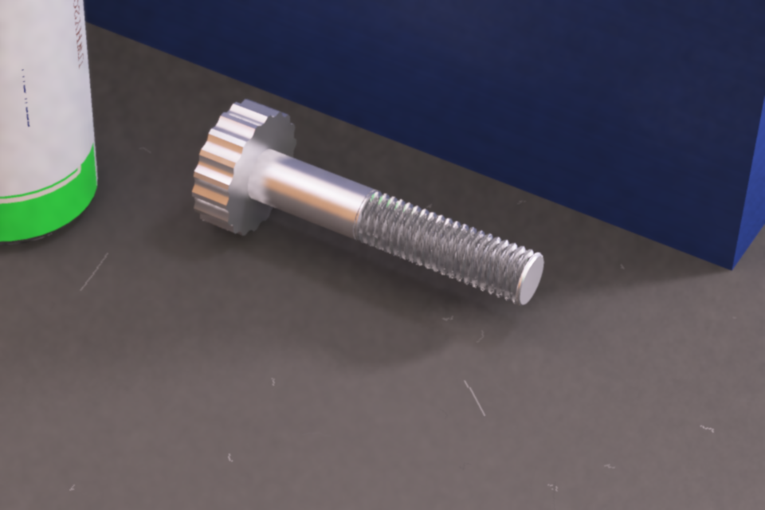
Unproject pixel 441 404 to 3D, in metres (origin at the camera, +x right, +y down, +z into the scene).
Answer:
(0.016, 0.041, 0.562)

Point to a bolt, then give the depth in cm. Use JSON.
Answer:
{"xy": [271, 178], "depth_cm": 59.4}

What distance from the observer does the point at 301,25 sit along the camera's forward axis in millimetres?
640

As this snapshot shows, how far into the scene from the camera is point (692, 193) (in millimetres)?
597

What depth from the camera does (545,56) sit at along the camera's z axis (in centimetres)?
59.6

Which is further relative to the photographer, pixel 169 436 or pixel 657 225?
pixel 657 225

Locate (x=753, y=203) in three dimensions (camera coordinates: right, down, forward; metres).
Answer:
(0.108, -0.015, 0.599)

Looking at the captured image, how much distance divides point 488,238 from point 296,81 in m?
0.111

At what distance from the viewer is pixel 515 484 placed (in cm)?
54.0

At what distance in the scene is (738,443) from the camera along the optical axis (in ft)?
1.816

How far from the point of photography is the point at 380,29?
2.046 feet

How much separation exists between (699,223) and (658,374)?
0.054 meters

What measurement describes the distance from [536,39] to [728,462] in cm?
13.5

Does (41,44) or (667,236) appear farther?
(667,236)

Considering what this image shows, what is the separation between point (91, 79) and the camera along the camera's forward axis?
0.668 metres

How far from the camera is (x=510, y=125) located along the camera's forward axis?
0.619 meters

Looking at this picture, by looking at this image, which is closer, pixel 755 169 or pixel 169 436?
pixel 169 436

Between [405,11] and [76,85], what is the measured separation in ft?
0.333
